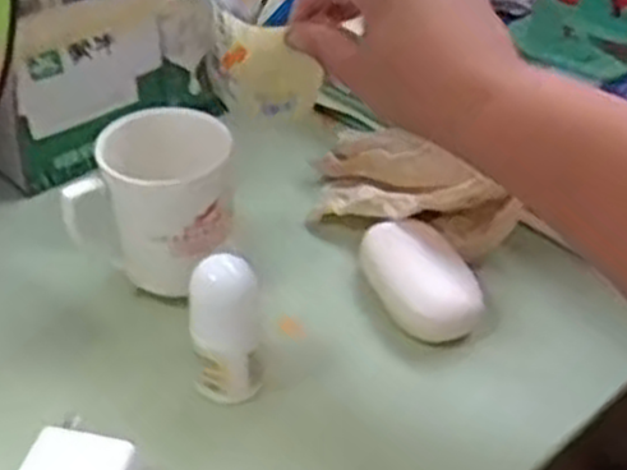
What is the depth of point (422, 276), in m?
0.587
